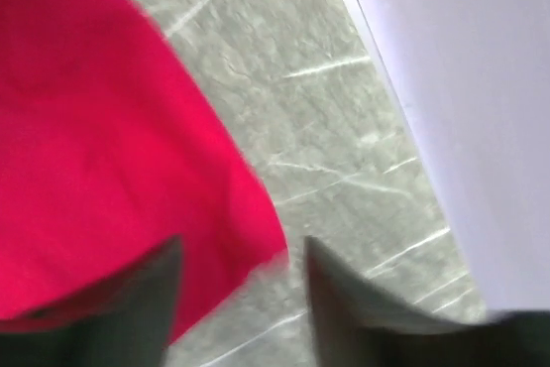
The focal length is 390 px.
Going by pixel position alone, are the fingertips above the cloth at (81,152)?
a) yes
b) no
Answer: b
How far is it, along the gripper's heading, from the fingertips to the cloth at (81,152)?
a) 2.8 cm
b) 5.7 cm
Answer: b
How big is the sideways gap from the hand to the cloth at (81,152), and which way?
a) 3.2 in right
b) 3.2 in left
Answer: b
